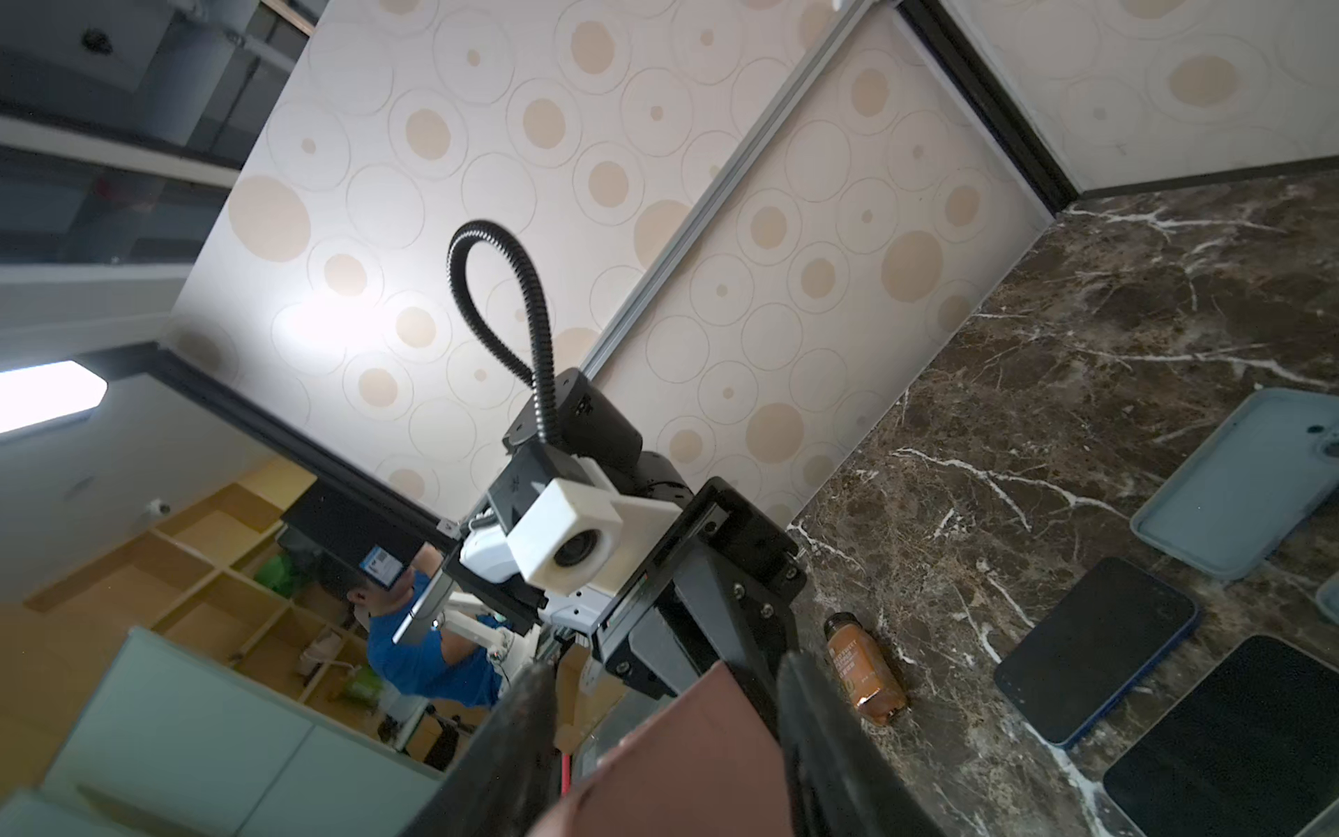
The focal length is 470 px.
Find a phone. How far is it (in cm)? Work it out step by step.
Position in the image: (1123, 617)
Edge pixels: (1022, 714), (1161, 581)
Size in pixels = sqrt((1161 - 1022)^2 + (714 - 581)^2) = 192 px
True size ≈ 14.6 cm
Depth = focal length * true size / size in pixels = 470 * 14.6 / 192 = 35.7 cm
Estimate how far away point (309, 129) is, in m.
0.635
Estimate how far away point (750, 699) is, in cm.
16.8
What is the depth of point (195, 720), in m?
1.917
